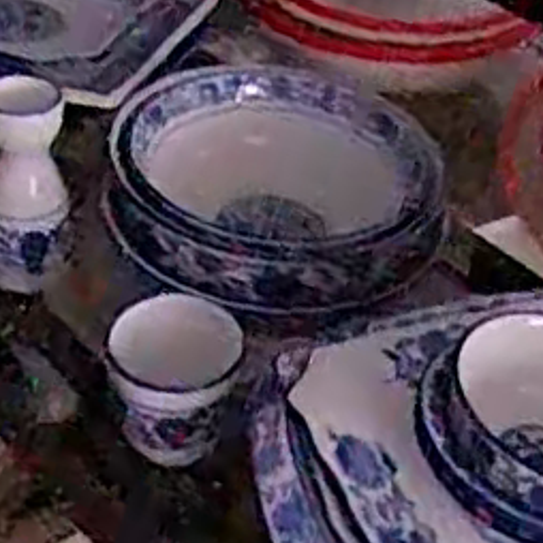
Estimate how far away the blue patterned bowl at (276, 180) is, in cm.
73.1
